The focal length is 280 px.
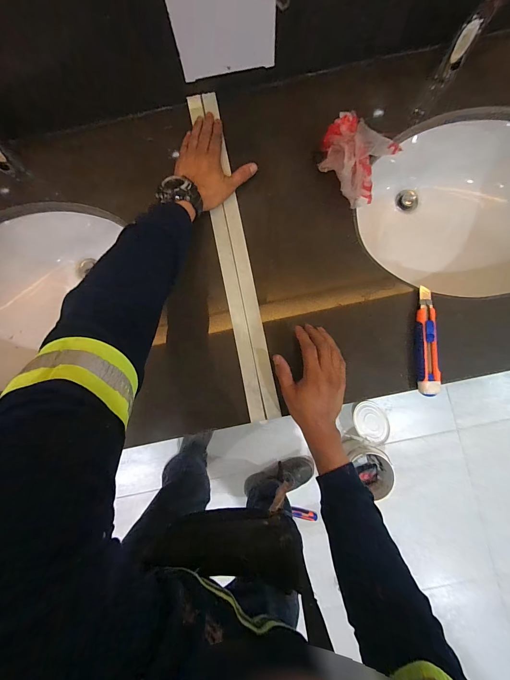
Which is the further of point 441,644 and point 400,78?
point 400,78

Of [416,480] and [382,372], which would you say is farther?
[416,480]

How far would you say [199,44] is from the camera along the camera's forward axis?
333 mm

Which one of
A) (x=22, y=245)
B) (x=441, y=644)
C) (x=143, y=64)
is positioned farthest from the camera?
(x=22, y=245)

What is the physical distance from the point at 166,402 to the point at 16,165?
0.544 m

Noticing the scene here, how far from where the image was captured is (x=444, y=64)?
488 millimetres

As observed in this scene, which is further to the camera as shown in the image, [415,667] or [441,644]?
[441,644]

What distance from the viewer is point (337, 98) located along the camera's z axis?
0.570m

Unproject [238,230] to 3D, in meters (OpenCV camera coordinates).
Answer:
(-0.029, -0.194, 0.500)

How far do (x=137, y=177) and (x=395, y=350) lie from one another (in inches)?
23.09

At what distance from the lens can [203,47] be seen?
33.7cm

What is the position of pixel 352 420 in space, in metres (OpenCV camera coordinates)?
(0.421, 0.347, 1.218)

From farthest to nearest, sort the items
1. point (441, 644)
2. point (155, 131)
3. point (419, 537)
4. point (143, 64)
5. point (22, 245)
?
point (419, 537) → point (22, 245) → point (155, 131) → point (143, 64) → point (441, 644)

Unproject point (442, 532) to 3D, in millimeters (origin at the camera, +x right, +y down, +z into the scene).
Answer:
(796, 819, 1203)

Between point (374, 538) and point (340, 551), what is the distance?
0.049 meters

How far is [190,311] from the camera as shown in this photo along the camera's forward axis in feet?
2.179

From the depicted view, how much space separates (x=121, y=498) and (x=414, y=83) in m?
1.567

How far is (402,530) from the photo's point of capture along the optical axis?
1.265 metres

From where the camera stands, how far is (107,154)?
1.731 feet

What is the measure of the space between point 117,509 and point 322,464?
1.108 metres

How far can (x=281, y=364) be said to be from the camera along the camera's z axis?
1.449ft

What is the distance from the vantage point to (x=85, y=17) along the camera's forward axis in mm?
403

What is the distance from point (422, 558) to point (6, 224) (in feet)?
5.971
